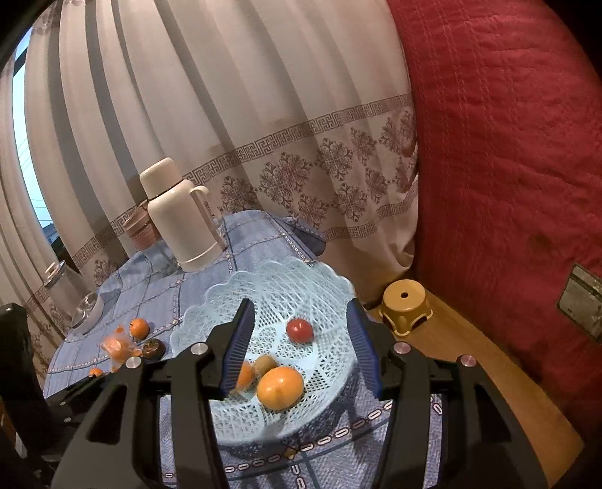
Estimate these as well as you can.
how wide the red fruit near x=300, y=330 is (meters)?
Best guess: 0.029 meters.
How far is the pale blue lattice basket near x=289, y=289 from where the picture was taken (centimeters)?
It's 28.7 centimeters away.
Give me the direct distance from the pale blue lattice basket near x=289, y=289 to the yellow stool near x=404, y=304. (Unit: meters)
Straight line: 0.810 meters.
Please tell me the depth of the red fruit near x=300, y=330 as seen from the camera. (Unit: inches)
Approximately 9.1 inches.
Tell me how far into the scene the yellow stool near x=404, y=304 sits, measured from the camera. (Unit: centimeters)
It's roughly 91.1 centimeters from the lens.
